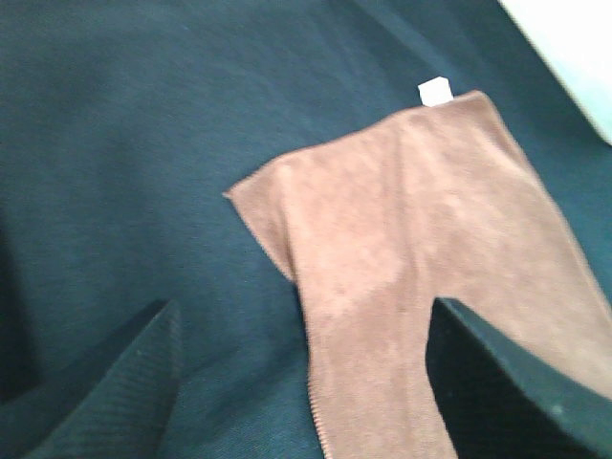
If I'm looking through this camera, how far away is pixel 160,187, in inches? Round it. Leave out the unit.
15
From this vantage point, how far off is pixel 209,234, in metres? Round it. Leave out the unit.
0.38
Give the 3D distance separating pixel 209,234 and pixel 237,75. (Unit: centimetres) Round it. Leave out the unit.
16
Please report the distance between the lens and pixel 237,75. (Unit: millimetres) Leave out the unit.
442
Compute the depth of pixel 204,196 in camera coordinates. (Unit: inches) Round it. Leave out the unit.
15
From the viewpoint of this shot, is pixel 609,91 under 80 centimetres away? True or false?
true
